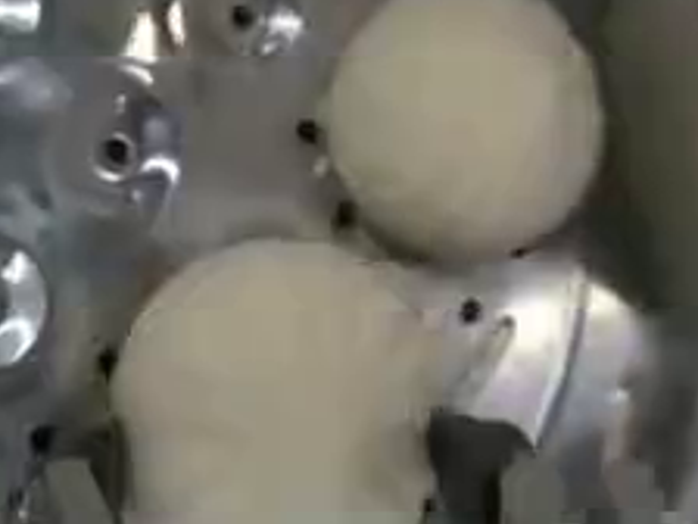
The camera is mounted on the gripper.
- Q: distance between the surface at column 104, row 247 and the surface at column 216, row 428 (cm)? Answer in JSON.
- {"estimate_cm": 7.7}
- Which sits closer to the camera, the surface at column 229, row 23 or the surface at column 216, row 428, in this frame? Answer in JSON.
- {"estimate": "surface at column 216, row 428"}
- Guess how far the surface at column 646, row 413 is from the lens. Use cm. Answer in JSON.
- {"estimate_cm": 24.5}
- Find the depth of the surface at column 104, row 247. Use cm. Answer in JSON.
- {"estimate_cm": 24.9}
